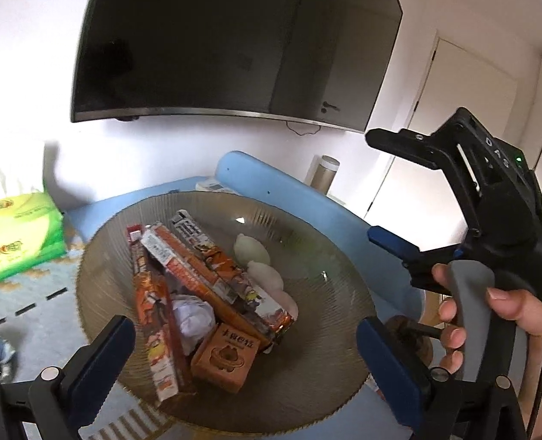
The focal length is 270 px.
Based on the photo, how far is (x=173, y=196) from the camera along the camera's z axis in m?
0.288

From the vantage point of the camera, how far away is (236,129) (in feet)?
1.680

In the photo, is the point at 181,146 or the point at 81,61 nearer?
the point at 81,61

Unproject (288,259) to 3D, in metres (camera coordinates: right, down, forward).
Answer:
(0.022, 0.048, 0.318)

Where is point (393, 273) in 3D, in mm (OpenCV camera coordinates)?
(186, 76, 364)

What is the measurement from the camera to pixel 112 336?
0.076 metres

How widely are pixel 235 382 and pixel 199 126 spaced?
39.6 cm

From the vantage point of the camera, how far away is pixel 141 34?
0.179 meters

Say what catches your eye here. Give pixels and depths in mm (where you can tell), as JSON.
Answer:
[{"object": "large dark TV", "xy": [229, 35], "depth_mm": 257}, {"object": "green tissue pack", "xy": [11, 237]}, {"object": "ribbed brown glass bowl", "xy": [336, 298]}, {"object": "orange capybara box", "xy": [225, 356], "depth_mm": 190}]

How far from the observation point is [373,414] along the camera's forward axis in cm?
20.2

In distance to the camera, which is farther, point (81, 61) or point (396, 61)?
point (396, 61)

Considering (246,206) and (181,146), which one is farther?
(181,146)

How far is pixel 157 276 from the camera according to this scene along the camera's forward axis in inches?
8.11

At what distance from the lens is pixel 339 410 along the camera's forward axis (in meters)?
0.199

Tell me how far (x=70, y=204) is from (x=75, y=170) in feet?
0.176

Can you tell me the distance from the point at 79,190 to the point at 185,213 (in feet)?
0.574

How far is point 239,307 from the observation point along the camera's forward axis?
216 mm

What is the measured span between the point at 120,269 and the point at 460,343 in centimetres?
26.3
